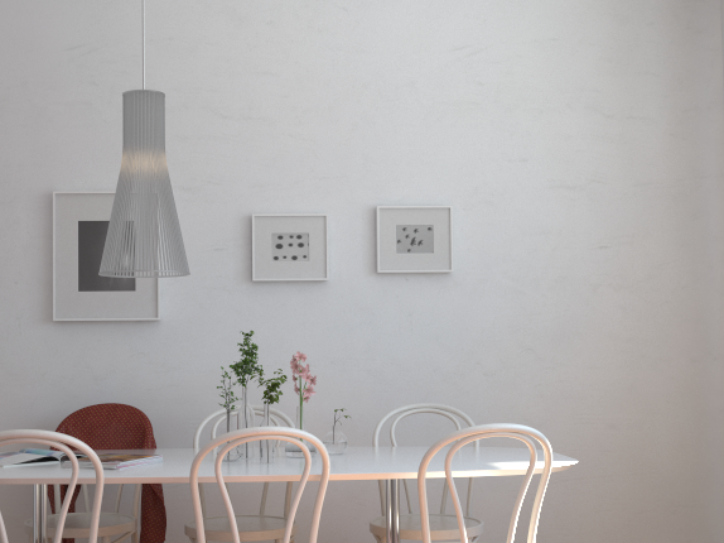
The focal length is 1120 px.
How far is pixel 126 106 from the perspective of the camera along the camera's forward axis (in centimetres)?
355

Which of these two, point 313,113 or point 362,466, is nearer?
point 362,466

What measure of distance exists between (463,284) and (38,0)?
6.91ft

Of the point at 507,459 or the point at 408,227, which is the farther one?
the point at 408,227

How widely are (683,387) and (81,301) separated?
2.50m

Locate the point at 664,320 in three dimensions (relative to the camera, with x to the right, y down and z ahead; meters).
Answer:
(1.25, 0.20, 4.74)

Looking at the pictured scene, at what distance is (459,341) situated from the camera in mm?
4646

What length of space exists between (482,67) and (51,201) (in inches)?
73.6

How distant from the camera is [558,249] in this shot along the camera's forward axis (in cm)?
472

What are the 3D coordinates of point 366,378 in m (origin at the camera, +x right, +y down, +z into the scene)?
(0.02, 0.44, 4.59)

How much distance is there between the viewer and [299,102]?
4.65 metres

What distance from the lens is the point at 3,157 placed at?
4503 mm

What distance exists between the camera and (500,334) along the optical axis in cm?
467

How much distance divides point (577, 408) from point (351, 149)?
1.42 meters

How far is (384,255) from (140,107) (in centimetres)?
140

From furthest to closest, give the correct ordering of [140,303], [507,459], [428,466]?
[140,303]
[507,459]
[428,466]

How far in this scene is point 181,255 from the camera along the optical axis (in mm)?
3517

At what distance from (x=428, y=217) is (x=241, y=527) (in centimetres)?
152

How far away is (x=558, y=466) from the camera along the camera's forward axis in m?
3.36

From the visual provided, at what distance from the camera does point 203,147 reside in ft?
15.1

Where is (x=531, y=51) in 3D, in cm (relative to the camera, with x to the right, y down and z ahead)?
(71, -92, 477)

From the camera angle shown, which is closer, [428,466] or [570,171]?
[428,466]

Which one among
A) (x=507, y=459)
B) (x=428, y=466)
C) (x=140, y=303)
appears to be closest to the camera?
(x=428, y=466)
